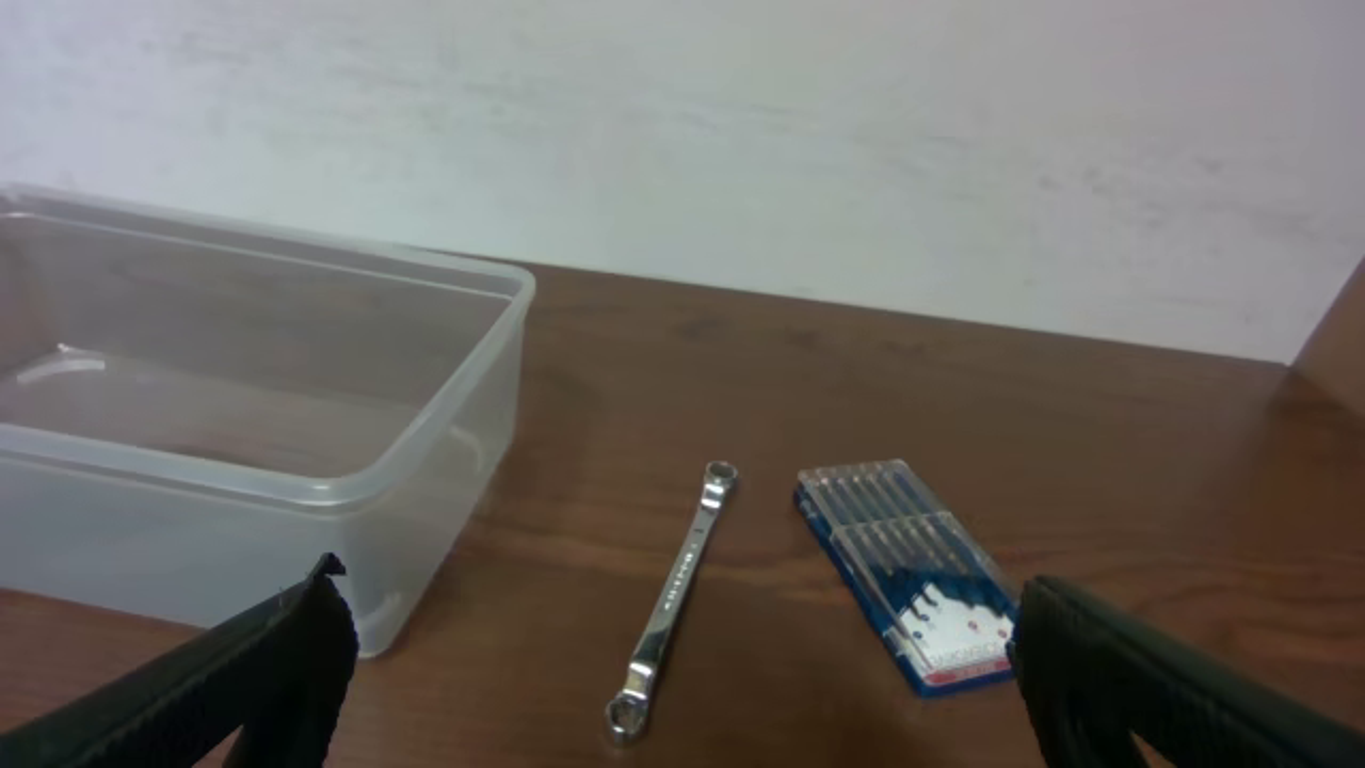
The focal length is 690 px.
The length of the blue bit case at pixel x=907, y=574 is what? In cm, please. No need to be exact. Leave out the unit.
13
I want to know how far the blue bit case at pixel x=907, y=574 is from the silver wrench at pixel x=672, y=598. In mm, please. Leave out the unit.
115
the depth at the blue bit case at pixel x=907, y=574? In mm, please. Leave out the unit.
332
